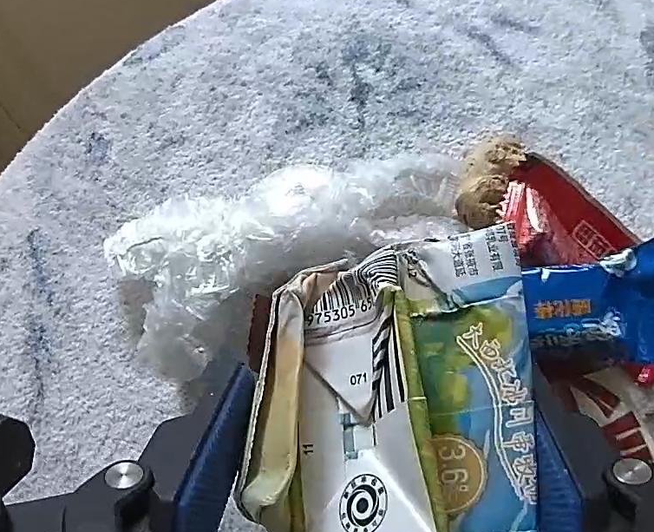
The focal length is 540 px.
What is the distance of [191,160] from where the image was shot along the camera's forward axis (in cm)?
18.1

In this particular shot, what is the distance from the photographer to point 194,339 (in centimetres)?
14.0

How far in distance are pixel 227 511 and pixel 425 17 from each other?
0.188m

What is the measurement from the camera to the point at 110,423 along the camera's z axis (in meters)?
0.147

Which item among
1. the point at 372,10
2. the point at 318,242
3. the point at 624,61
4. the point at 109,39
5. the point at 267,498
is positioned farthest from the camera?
the point at 109,39

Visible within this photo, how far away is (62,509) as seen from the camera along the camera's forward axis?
0.075 m

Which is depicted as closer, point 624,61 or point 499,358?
point 499,358

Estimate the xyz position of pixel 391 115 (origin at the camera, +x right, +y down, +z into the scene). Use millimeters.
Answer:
(22, -51, 177)

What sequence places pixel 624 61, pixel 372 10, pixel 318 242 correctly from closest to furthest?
pixel 318 242
pixel 624 61
pixel 372 10

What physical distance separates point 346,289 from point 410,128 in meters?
0.085

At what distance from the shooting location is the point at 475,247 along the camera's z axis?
106 mm

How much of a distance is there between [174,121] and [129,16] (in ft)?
2.141

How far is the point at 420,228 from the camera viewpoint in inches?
5.57

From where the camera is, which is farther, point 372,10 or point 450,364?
point 372,10

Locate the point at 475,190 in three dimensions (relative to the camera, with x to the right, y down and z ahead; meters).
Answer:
(0.042, -0.021, 0.146)

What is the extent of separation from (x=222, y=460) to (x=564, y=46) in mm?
185

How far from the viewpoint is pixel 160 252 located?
15.1 cm

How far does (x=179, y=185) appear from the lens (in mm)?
178

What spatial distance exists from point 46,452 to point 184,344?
6.3 cm

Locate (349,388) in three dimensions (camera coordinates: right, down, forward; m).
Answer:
(0.004, 0.023, 0.099)

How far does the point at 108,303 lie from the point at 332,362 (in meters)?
0.094

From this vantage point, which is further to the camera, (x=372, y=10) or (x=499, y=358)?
(x=372, y=10)

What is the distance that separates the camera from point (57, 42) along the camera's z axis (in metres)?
0.684
